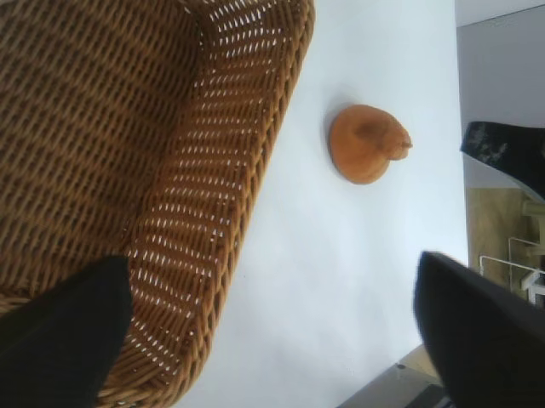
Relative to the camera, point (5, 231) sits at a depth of 25 cm.
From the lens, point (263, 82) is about 29 cm away.
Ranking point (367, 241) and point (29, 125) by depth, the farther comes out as point (367, 241).
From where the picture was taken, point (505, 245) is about 321 cm away.
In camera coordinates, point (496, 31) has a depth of 88 cm.
